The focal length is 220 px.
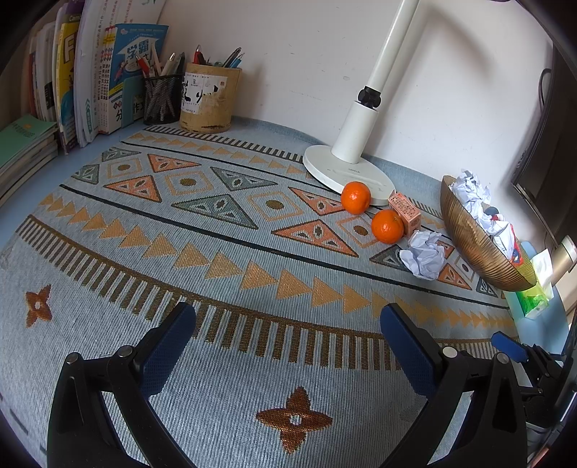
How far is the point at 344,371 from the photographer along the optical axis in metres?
0.124

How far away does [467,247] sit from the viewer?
9.23 inches

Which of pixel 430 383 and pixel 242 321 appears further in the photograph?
pixel 242 321

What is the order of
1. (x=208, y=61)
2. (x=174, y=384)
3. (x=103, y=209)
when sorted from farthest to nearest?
(x=208, y=61)
(x=103, y=209)
(x=174, y=384)

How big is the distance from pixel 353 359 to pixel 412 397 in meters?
0.063

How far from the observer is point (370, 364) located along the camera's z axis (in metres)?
0.131

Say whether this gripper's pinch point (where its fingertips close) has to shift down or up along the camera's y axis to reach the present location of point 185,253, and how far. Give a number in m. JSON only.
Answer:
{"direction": "up", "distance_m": 0.024}

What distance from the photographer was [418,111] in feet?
1.033

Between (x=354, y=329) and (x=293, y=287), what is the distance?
0.057 m

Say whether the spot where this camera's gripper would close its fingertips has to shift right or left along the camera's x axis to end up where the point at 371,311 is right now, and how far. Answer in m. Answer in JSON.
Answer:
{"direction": "right", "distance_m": 0.069}

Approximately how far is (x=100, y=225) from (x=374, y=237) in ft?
0.919

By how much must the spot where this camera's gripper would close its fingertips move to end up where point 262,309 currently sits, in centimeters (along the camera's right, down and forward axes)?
(-1.6, 1.2, 1.4)

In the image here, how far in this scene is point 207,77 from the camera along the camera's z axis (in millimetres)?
251

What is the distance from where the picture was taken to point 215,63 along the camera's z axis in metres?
0.274

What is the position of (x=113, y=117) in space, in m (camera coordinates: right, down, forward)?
(-0.305, -0.217, 0.256)

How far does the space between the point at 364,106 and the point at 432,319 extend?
0.968ft

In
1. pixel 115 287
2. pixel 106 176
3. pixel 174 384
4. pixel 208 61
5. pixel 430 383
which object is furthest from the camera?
pixel 208 61

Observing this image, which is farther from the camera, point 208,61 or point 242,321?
point 208,61

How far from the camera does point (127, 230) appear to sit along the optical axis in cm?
15.4

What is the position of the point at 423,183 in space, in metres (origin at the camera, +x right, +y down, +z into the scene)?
(0.294, -0.123, 0.400)

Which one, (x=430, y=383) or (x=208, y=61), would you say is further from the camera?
(x=208, y=61)

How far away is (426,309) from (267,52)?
1.475 feet

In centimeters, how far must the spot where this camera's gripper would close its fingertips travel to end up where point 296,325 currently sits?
2.6

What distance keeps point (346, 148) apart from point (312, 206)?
0.148 m

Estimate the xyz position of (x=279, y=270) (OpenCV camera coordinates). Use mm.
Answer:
(-5, 23, 172)

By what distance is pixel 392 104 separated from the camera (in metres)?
0.319

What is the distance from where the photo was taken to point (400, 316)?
87 millimetres
